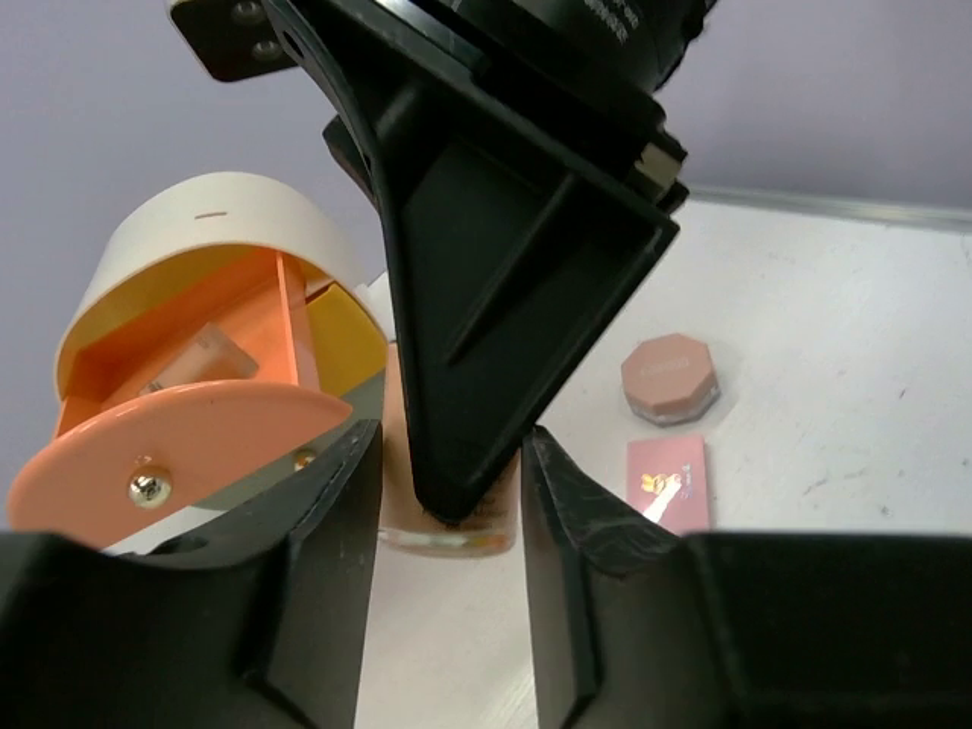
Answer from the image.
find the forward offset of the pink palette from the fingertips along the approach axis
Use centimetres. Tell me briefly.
Approximately 12.3 cm.
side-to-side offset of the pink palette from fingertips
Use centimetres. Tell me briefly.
My estimate is 13.3 cm right.
